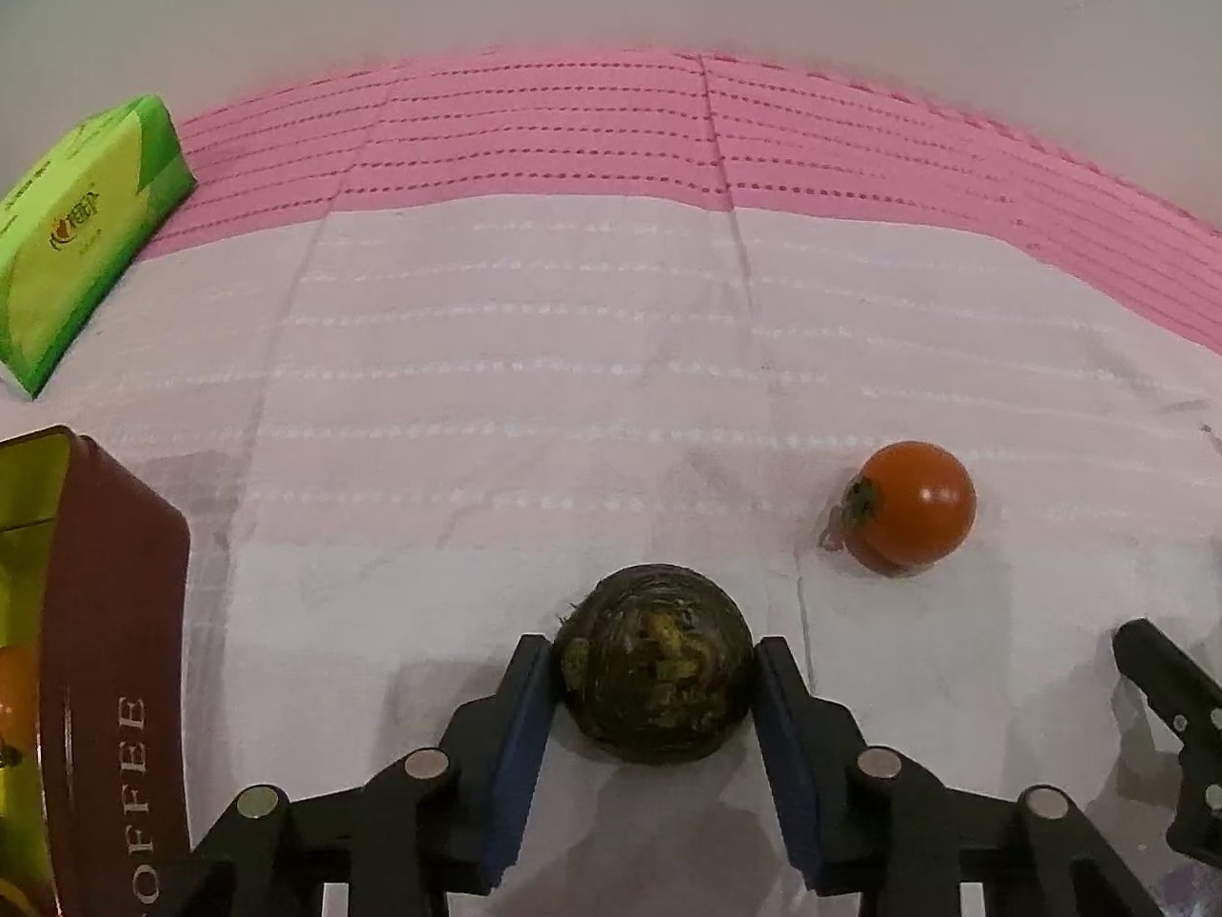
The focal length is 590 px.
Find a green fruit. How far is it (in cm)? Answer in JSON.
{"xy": [655, 656], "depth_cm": 10.4}
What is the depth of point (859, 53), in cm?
24.4
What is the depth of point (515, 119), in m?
0.215
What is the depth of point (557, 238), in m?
0.181
